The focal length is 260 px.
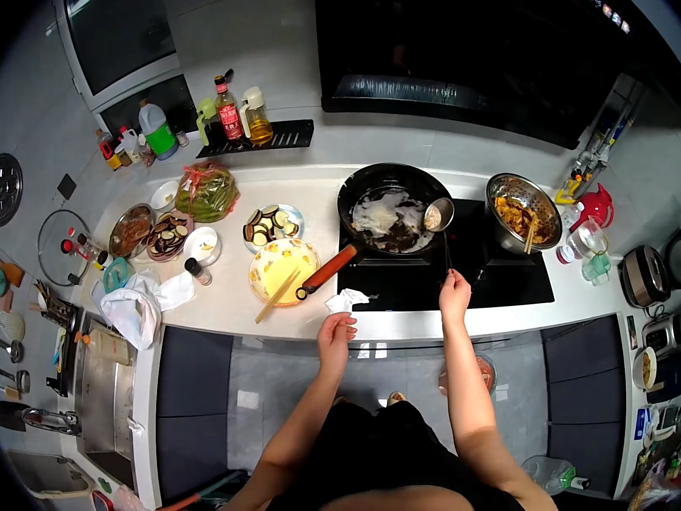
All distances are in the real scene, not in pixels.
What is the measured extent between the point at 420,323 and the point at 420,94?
2.143ft

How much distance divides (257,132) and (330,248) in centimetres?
45.4

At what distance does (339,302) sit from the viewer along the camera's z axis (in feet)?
2.36

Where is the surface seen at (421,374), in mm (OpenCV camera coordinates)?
(451, 668, 1314)

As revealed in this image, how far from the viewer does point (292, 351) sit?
1.45 meters

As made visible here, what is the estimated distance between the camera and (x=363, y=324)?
68.9 cm

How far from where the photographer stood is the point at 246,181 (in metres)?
0.97

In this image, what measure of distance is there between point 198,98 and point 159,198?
54.4 cm

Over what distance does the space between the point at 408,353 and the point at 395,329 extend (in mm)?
797

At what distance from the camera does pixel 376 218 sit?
2.490 feet

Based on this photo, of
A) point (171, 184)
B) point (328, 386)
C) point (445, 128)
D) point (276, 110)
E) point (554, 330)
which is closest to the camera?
point (328, 386)

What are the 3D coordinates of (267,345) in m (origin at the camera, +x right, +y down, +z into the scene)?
(-0.435, 0.532, 1.455)

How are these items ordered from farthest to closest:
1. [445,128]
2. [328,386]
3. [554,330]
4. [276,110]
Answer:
[554,330] → [445,128] → [276,110] → [328,386]

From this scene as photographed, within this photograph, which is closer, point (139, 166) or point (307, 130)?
point (307, 130)

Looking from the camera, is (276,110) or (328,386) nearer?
(328,386)

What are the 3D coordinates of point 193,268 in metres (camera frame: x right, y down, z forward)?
(-0.443, 0.037, 0.700)

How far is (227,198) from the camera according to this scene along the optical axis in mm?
887

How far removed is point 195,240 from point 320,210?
46.3 centimetres

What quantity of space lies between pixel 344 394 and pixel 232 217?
1062 mm

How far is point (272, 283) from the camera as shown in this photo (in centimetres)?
74.8

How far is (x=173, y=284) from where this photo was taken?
0.78 metres

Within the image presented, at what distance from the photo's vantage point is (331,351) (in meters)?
0.44

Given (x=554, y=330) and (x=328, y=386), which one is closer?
(x=328, y=386)
